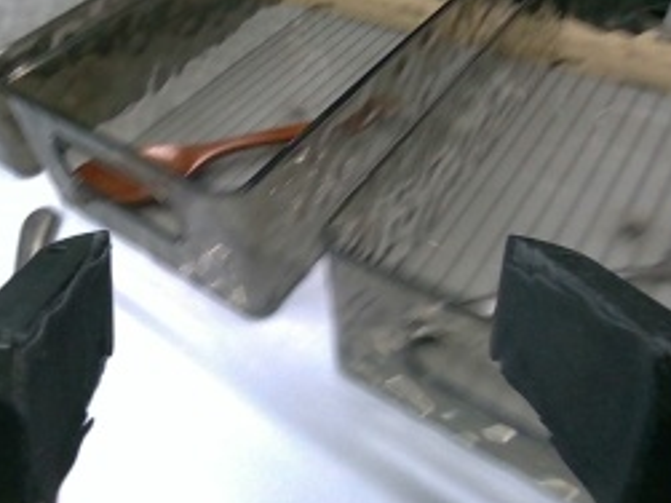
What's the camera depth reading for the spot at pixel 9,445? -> Roughly 62mm
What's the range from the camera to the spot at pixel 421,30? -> Roughly 257mm
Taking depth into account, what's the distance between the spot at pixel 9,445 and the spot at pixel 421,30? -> Roughly 239mm
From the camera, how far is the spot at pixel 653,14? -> Roughly 331mm
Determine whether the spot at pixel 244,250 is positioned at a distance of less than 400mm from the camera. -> Yep
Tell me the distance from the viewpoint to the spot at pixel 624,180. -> Roughly 299mm
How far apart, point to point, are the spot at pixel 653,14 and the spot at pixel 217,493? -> Roughly 323mm
